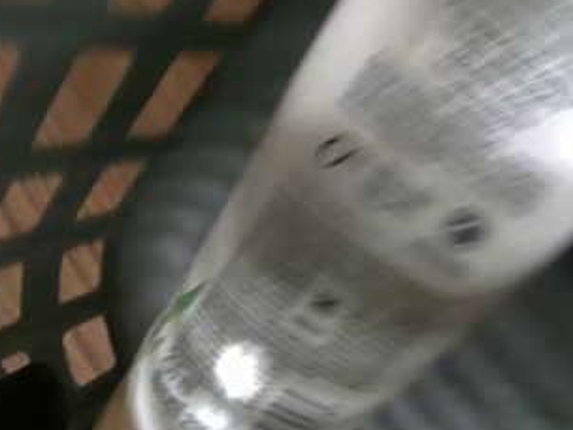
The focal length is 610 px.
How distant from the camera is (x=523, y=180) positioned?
98mm

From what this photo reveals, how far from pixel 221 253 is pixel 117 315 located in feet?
0.261

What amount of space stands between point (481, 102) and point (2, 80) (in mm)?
81

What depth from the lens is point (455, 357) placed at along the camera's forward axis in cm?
14.9

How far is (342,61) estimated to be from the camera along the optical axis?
0.343 feet

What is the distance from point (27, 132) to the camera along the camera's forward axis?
12.4 centimetres

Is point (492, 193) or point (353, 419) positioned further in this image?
point (353, 419)

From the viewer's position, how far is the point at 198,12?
123 millimetres

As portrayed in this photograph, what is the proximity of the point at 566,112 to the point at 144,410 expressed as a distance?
0.110 m

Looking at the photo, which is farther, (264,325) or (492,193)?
(264,325)

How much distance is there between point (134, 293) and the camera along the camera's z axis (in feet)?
0.632

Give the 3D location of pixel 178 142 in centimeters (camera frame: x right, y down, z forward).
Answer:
(-2.7, -1.9, 16.1)

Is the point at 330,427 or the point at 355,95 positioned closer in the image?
the point at 355,95

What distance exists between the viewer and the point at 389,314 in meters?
0.113

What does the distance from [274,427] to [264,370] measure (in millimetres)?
14

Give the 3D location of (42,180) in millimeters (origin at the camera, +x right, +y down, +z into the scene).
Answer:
(-52, -8, 140)

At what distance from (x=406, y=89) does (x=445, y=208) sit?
0.070 feet

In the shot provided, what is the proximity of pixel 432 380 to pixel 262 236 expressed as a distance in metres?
0.067

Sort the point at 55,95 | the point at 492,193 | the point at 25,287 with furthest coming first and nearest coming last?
the point at 25,287, the point at 55,95, the point at 492,193

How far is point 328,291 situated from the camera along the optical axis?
115mm

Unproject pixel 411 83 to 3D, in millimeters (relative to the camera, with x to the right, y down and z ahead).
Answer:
(21, -22, 99)

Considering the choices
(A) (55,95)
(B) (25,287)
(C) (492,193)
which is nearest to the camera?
(C) (492,193)

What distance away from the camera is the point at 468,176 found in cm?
10.0
